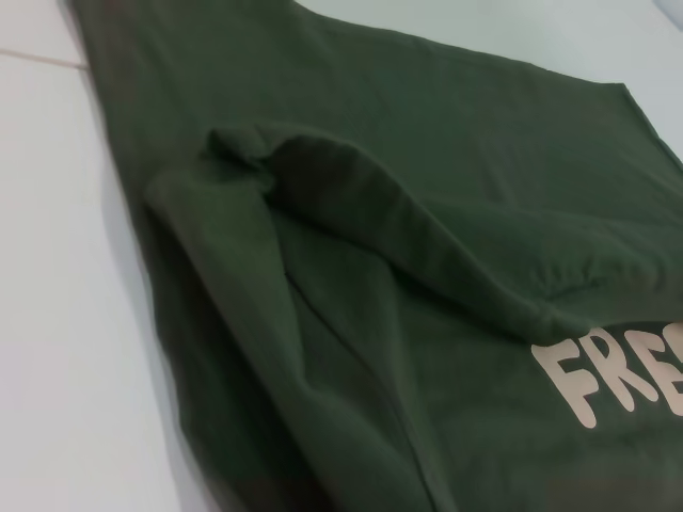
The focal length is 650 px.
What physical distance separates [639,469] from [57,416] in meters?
0.232

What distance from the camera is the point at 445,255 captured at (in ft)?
0.893

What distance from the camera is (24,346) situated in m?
0.199

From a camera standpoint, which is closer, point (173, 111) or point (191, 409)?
point (191, 409)

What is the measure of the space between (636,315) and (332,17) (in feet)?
0.869

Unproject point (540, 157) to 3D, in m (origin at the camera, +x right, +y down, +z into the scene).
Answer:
(0.137, -0.068, 0.435)

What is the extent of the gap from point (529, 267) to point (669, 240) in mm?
161

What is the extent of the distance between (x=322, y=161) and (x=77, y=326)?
10.7 centimetres

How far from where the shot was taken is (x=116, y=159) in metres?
0.263

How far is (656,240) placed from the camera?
42.9 cm

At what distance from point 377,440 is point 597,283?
0.646 feet

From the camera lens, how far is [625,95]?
59.1 centimetres

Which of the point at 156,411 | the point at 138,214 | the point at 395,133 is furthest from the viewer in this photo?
the point at 395,133

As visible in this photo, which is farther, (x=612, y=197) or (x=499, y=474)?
(x=612, y=197)

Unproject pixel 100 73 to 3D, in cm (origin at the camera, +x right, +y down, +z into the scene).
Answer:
(-10.3, -8.3, 29.0)

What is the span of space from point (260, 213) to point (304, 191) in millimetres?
20

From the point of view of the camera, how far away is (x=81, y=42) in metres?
0.301

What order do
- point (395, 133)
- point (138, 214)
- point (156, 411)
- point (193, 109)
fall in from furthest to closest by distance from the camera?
point (395, 133) → point (193, 109) → point (138, 214) → point (156, 411)

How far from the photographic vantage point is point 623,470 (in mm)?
274

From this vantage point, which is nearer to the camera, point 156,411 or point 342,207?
point 156,411

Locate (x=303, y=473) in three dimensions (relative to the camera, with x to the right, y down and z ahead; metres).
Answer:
(-0.010, 0.069, 0.210)

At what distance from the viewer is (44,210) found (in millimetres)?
233

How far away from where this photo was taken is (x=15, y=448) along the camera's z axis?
0.180 metres
